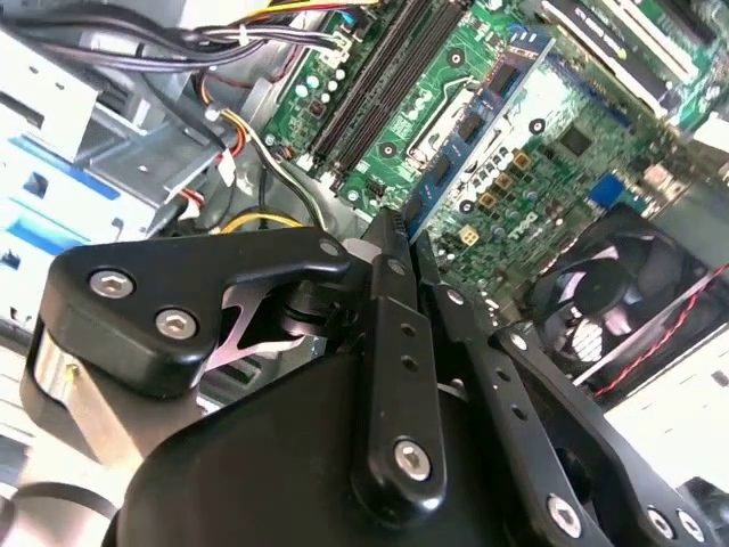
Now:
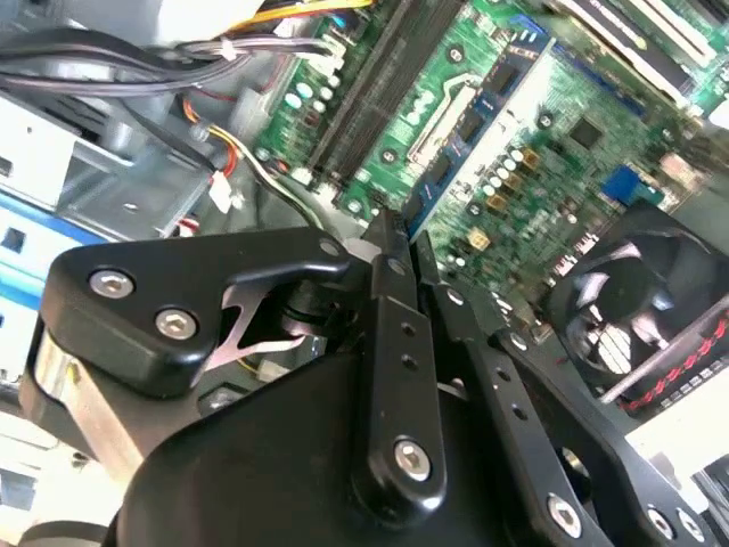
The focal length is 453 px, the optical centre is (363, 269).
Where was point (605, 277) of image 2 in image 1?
[583, 274]
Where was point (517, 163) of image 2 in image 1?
[508, 164]
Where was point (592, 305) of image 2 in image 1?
[571, 302]
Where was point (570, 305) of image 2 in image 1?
[550, 302]
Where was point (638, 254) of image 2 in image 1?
[616, 256]
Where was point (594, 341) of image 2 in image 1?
[568, 333]
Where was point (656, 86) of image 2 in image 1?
[635, 94]
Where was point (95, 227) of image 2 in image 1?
[110, 181]
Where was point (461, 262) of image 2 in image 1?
[451, 257]
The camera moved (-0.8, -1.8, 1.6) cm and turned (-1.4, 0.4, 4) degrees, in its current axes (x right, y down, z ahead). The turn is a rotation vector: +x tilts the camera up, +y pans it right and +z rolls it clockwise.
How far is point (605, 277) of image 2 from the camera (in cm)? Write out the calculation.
Match in image 1: (583, 274)
Lens distortion: small
Corrected for the turn = (583, 274) rotated by (1.4, -0.4, -4) degrees = (579, 248)
Parallax in y = 248 − 277 = -29 px
Pixels from centre = 248 − 269 = -21 px
Depth = (focal length × move down − pixels from centre × move ahead) / parallax = (453 × (-1.8) − (-21) × 1.6) / (-29) = (-815.4 − (-33.6)) / (-29) = -781.8 / (-29) = 27.0 cm
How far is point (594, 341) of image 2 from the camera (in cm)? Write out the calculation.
Match in image 1: (568, 333)
Lens distortion: small
Corrected for the turn = (568, 333) rotated by (1.4, -0.4, -4) degrees = (567, 307)
Parallax in y = 307 − 341 = -34 px
Pixels from centre = 307 − 269 = 38 px
Depth = (focal length × move down − pixels from centre × move ahead) / parallax = (453 × (-1.8) − 38 × 1.6) / (-34) = (-815.4 − 60.8) / (-34) = -876.2 / (-34) = 25.8 cm
